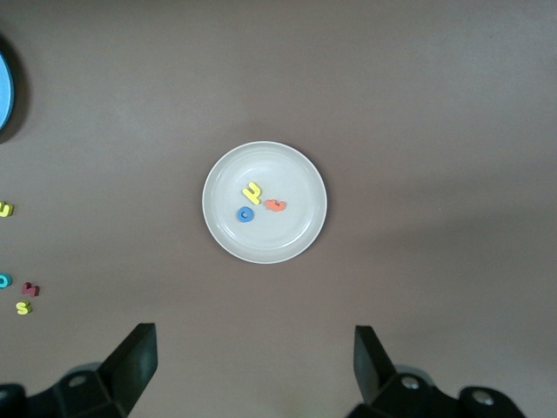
Prompt: How far do you reckon the beige plate near column 300, row 236 is from the surface at column 66, row 136?
Response: ~16.6 inches

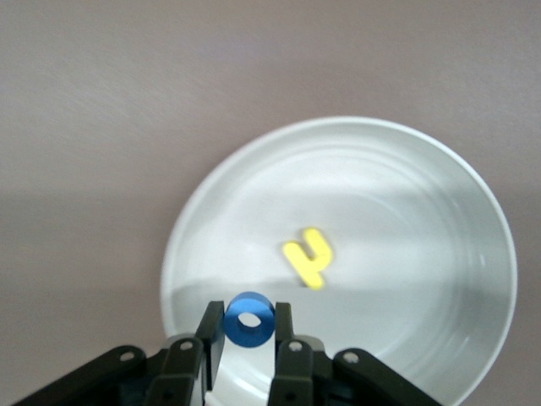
Prompt: How far do you reckon the surface at column 232, row 380 is from the beige plate near column 439, row 220?
Response: ~6.3 inches

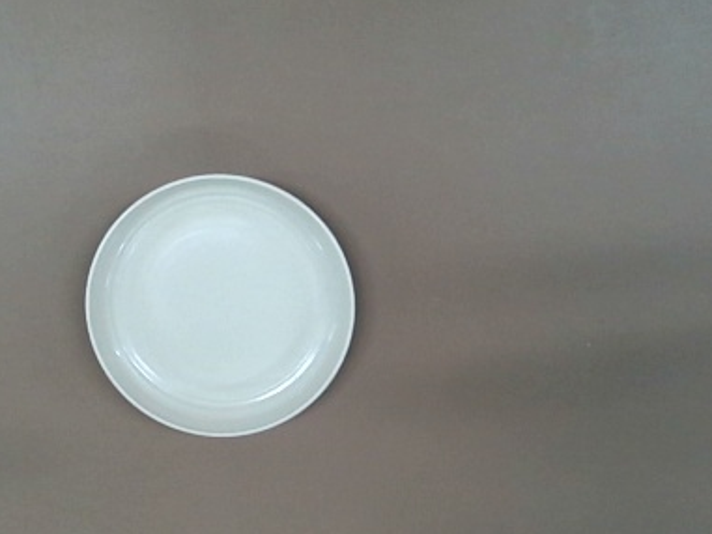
Prompt: How far do you reckon the beige plate near column 219, row 305 is from the surface at column 32, row 4?
Response: ~10.0 inches

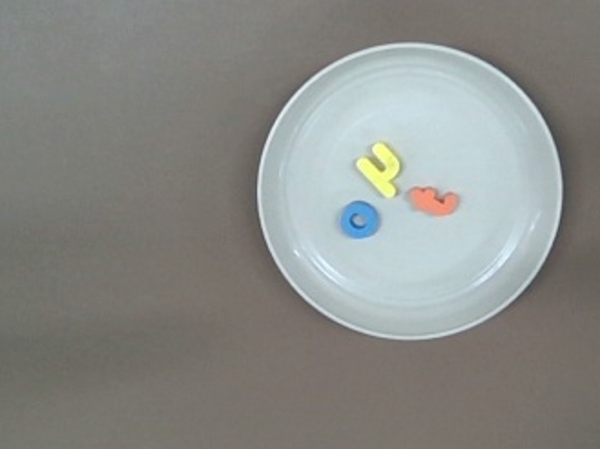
Prompt: How far do you reckon the surface at column 212, row 106 is from the beige plate near column 292, row 256?
Response: ~4.5 inches

